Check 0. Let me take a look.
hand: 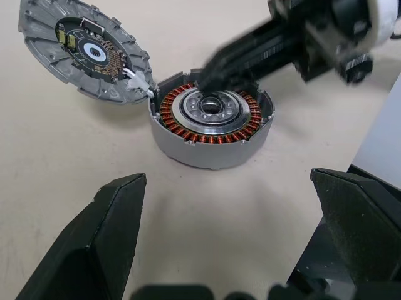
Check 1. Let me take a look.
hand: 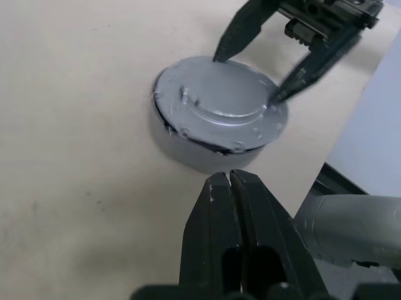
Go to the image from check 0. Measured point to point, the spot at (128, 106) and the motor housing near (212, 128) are 79 mm apart.
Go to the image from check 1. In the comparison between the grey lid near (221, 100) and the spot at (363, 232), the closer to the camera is the grey lid near (221, 100).
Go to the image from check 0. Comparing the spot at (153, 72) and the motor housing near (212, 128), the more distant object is the spot at (153, 72).
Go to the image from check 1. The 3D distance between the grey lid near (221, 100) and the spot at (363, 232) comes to 271 mm.
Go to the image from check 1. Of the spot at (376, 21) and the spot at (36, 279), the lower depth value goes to the spot at (36, 279).
